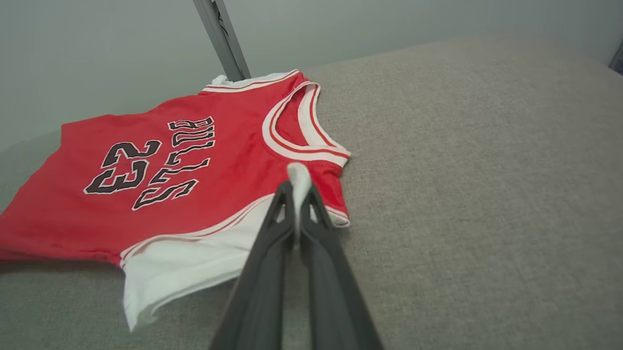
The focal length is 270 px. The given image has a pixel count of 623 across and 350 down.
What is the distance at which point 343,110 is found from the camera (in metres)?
0.296

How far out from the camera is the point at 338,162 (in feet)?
0.761

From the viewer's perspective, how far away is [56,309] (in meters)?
0.199

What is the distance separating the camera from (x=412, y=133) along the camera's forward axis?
0.824 feet

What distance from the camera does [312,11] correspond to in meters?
0.595

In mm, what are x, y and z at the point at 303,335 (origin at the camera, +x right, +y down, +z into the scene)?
(-5, 97, 158)

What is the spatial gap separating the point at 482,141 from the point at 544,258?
10.7 cm

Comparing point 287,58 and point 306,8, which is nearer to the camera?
point 306,8

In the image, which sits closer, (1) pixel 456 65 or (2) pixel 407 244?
(2) pixel 407 244

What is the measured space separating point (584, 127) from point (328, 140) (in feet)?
0.722

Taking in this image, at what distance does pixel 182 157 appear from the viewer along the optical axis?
11.38 inches

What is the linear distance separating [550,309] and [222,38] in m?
0.735

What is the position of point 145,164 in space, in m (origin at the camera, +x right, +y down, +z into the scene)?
(-0.193, -0.012, 0.294)

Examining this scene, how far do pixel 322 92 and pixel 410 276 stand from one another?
244 mm

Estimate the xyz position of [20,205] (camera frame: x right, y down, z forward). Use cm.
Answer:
(-33.3, 3.6, 27.3)

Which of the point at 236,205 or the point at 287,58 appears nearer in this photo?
the point at 236,205

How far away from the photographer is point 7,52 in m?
0.619

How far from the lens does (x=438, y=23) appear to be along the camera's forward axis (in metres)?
0.618

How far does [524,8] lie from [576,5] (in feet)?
0.407

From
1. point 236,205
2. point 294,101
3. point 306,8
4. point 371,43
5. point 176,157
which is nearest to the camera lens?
point 236,205

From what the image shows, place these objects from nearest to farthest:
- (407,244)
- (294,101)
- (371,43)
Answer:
(407,244), (294,101), (371,43)

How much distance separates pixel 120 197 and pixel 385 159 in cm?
26.9

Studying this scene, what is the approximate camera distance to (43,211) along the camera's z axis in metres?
0.261
